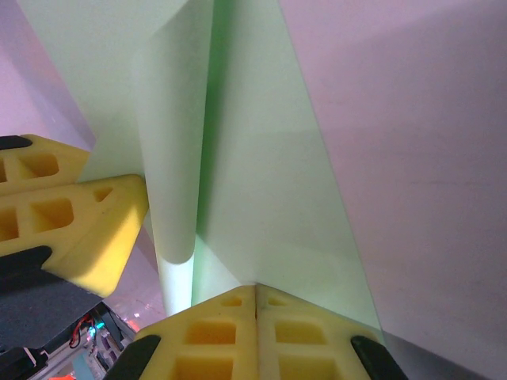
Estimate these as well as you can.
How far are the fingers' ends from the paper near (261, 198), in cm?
3.9
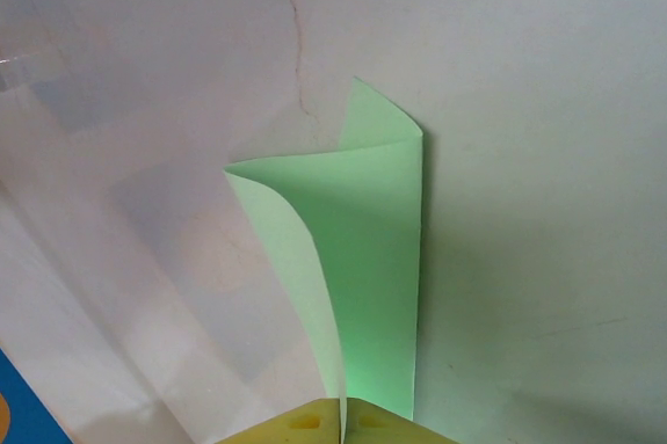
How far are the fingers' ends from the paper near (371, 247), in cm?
3.7
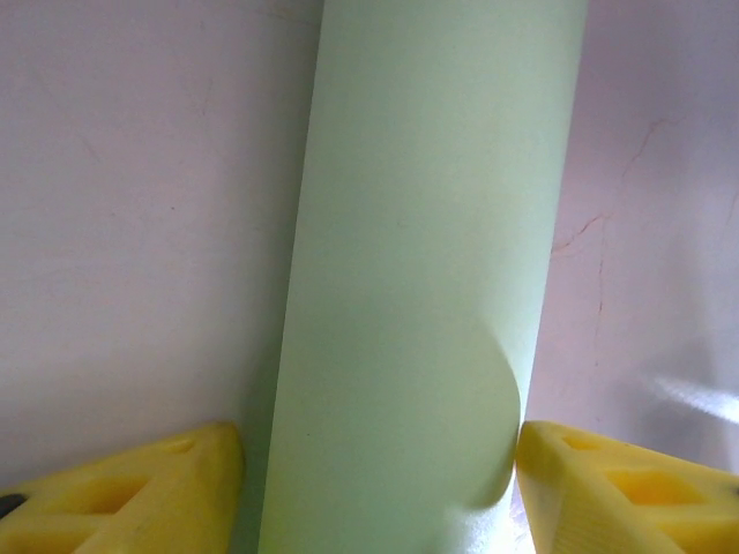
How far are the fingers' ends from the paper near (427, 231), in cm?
4.6
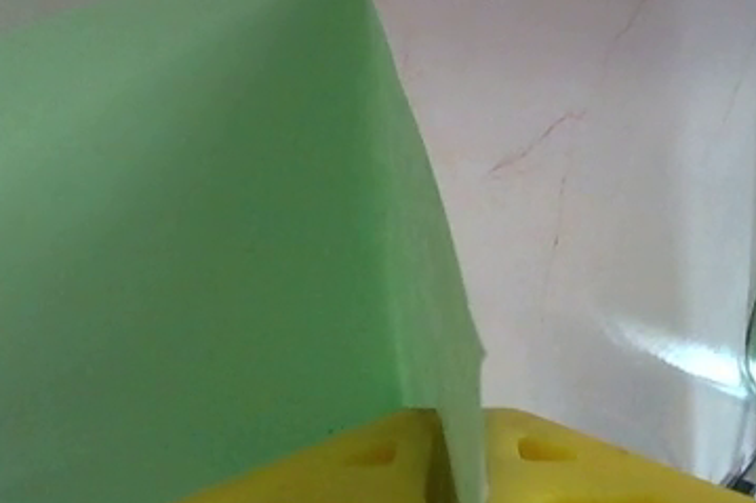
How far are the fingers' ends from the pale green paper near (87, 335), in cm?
5.6
